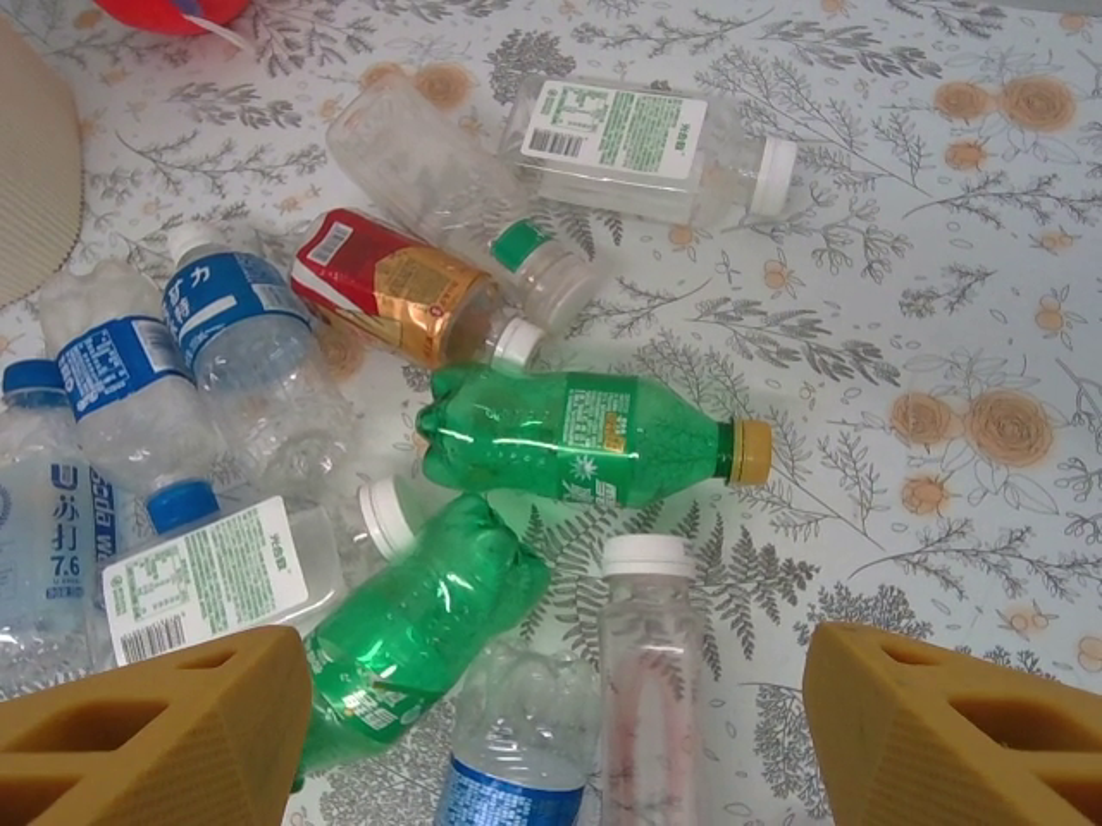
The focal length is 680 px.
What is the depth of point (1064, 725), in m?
0.067
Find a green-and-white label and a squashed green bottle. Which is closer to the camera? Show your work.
Green-and-white label: at (644, 133), depth: about 36.3 cm
Squashed green bottle: at (575, 437), depth: about 29.3 cm
Depths: 29.3 < 36.3
Answer: squashed green bottle
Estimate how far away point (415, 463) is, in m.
0.362
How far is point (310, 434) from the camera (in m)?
0.326
